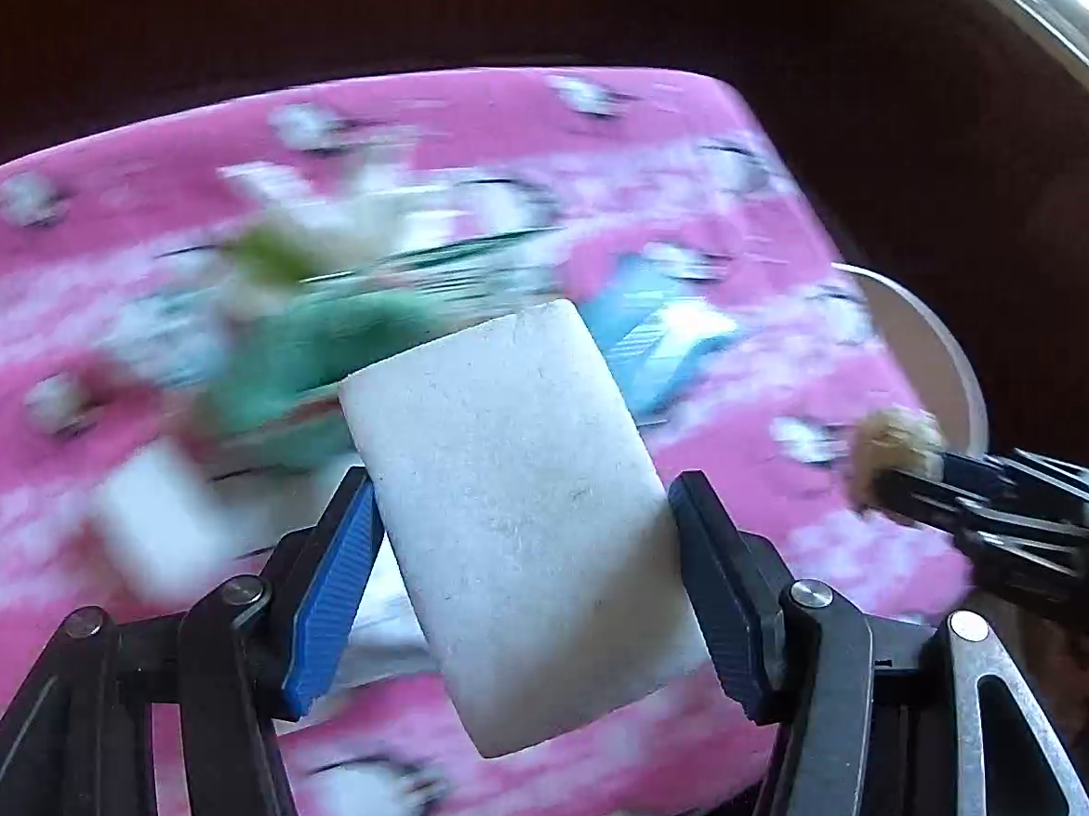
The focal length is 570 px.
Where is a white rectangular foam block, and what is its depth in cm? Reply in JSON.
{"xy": [521, 519], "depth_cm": 10.9}
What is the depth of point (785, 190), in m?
0.42
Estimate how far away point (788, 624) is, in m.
0.07
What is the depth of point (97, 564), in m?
0.19
